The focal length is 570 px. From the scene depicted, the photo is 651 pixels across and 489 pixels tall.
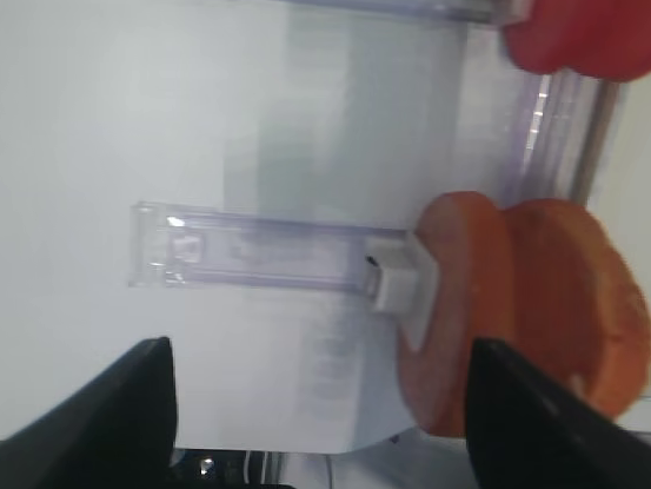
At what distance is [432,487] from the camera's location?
597 mm

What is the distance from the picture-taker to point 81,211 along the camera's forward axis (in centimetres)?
26.4

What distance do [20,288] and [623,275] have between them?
257 mm

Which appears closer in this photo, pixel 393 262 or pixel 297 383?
pixel 393 262

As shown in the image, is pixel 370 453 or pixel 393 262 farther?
pixel 370 453

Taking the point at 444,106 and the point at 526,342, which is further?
the point at 444,106

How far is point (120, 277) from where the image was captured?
274 mm

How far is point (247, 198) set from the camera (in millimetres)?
267

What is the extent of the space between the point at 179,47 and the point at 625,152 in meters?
0.210

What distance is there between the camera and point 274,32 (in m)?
0.247

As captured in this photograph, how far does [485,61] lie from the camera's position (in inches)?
10.13

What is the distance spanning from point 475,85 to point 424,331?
114 mm

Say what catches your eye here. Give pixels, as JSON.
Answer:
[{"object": "bun halves", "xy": [523, 312]}]

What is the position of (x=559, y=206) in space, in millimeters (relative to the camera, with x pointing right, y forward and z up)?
(91, 226, 15)

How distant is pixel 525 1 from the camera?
0.686ft

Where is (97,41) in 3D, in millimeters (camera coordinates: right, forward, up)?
(-97, 243, 86)

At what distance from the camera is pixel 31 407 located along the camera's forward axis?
292mm

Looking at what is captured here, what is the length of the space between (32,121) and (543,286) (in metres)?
0.224
